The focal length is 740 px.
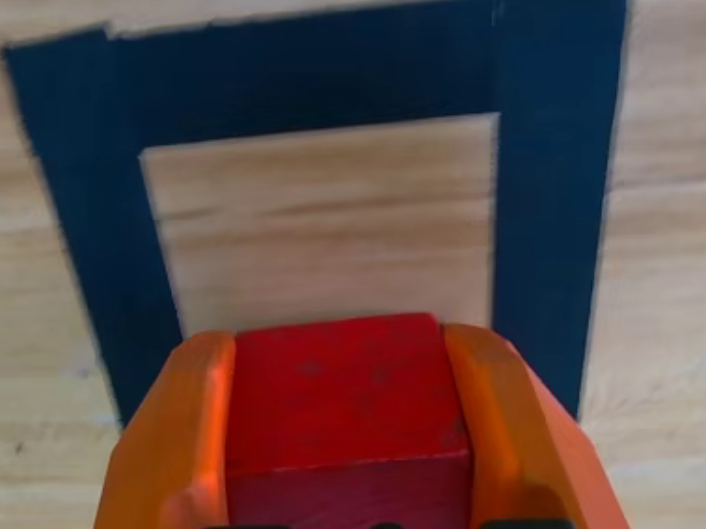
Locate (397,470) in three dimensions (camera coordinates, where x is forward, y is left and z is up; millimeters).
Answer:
(116, -7, -33)

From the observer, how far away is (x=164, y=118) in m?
0.128

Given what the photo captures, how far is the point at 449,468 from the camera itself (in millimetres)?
117

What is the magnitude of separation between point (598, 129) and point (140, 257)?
0.283 ft

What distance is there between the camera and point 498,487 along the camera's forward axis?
0.104 meters

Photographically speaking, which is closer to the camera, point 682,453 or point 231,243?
point 231,243

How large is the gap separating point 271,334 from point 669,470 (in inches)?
3.77

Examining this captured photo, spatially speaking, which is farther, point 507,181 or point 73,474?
point 73,474

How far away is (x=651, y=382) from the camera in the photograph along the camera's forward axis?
0.506 ft

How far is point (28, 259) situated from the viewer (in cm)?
14.2

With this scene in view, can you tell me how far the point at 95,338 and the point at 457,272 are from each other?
0.076m

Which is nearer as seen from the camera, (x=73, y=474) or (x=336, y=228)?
(x=336, y=228)

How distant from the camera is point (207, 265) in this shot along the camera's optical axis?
0.142 meters

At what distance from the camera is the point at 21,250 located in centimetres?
14.1

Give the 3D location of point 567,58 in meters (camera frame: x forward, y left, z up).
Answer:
(0.123, -0.034, 0.033)

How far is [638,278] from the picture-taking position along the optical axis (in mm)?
143

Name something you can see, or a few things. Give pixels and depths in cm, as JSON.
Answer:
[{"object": "red cube", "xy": [347, 405], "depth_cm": 12.4}]
